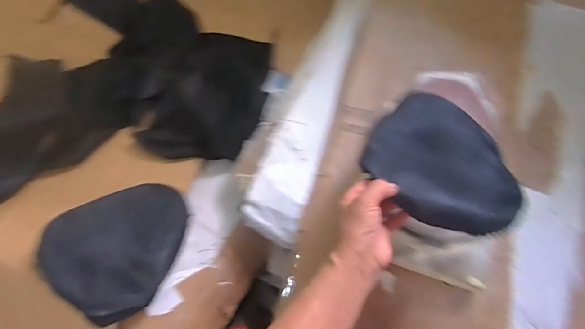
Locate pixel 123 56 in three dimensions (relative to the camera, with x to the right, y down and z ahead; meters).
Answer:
(-0.412, -0.264, 0.877)

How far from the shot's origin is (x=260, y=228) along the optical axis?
709 mm

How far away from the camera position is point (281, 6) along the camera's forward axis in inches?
42.73

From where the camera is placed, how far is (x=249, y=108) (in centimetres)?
82.3

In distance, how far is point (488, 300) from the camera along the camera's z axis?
612 millimetres

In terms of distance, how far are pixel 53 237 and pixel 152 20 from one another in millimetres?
578

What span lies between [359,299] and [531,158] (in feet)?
1.825

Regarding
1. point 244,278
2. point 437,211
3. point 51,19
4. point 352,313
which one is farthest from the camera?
point 51,19

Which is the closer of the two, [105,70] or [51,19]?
[105,70]

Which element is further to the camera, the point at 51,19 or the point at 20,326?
the point at 51,19

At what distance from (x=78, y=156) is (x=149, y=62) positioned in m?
0.284

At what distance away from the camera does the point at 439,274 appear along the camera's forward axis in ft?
1.951

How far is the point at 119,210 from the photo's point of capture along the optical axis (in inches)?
29.07

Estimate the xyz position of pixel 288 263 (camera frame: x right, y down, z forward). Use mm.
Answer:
(-9, 214, 778)

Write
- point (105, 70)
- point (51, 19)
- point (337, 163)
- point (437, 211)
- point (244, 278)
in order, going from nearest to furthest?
point (437, 211), point (337, 163), point (244, 278), point (105, 70), point (51, 19)

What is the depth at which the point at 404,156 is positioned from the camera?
0.520m

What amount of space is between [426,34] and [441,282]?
578mm

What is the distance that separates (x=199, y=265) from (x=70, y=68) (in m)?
0.554

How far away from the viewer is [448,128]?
1.913ft

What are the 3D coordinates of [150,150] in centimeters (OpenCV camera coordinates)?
(-31.7, -3.2, 80.3)

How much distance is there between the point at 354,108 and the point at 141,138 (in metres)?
0.469

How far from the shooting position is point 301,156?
0.745 meters
